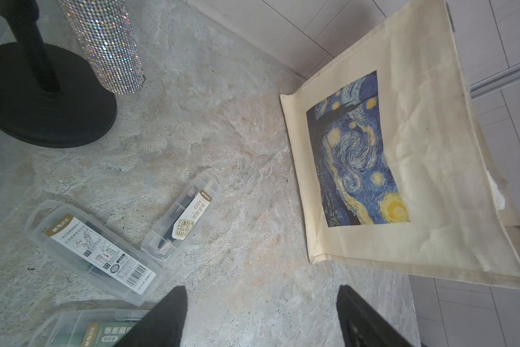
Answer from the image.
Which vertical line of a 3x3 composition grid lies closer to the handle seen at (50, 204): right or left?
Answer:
left
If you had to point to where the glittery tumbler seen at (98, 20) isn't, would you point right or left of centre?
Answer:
right
